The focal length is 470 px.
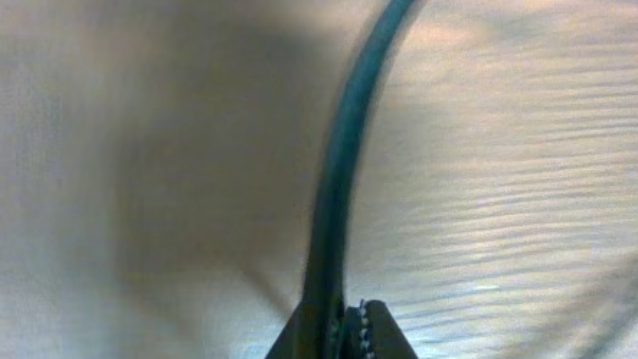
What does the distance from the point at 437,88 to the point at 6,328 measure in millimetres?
147

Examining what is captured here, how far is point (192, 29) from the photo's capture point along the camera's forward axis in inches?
5.79

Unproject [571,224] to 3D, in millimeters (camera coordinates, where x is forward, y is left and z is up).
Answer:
(160, -89, -16)

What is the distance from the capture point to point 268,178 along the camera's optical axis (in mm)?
147

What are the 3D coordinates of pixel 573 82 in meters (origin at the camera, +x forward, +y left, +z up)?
(0.165, -0.093, 0.035)

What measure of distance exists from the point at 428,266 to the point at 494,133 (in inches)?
2.02

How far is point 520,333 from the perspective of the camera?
0.155m

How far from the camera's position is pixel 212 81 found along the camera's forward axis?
0.147 m

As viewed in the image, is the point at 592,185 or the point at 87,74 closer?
the point at 87,74

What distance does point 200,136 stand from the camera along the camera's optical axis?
0.475 ft

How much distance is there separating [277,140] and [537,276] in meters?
0.099

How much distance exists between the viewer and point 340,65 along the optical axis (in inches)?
6.02

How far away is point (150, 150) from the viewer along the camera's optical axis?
0.468 ft

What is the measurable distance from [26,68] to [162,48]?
0.126 feet

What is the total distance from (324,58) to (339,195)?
0.045m

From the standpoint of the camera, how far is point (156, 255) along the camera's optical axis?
0.140m

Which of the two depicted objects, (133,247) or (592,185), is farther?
(592,185)

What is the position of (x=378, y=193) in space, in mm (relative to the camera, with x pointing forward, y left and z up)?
(151, -19, -5)

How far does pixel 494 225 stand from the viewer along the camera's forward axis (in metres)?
0.156

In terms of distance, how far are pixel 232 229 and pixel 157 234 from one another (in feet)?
0.071
